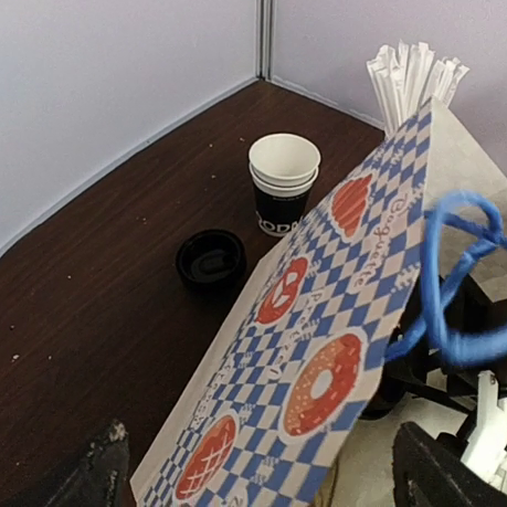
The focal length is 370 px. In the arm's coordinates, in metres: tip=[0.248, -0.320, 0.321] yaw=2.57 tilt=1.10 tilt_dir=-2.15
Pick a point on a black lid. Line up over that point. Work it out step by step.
Black lid: at (211, 257)
Where the gripper would land: (255, 488)
Gap right in the image ≈ -0.061 m
Gap up in the image ≈ 0.283 m
Image right, in the arm's axes = (cos(yaw), sin(yaw)) = (cos(2.57), sin(2.57)) = (-0.841, 0.541)
Image up, in the arm's axes = (-sin(yaw), cos(yaw)) = (-0.541, -0.841)
Move = gap right × image right + gap up × image up = -0.061 × (-0.841, 0.541) + 0.283 × (-0.541, -0.841) = (-0.102, -0.271) m
Target = tip + move = (0.248, -0.320) + (-0.102, -0.271) = (0.146, -0.591) m
Length of the move = √((-0.102)² + (-0.271)²) = 0.290 m
Lined up already (within 0.02 m)? 0.290 ≥ 0.02, so no
